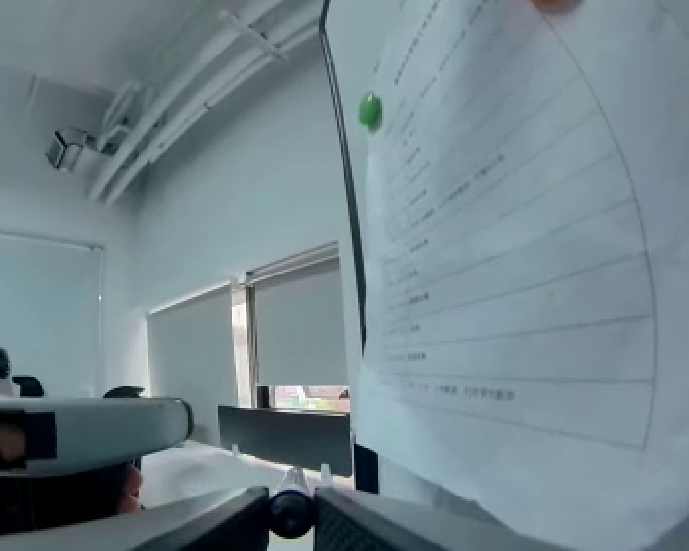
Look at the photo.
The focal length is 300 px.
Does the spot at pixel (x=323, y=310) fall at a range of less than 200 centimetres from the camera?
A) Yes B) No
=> A) Yes
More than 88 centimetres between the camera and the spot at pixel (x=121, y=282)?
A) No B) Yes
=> B) Yes
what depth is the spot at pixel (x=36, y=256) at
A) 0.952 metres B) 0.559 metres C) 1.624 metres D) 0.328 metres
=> C) 1.624 metres
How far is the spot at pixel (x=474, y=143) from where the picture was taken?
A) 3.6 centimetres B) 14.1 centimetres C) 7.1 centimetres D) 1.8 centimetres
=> B) 14.1 centimetres
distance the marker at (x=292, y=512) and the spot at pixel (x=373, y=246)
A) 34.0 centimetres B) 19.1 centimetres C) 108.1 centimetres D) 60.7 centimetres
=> B) 19.1 centimetres
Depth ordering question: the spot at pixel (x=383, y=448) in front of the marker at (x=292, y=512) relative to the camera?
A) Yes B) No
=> B) No
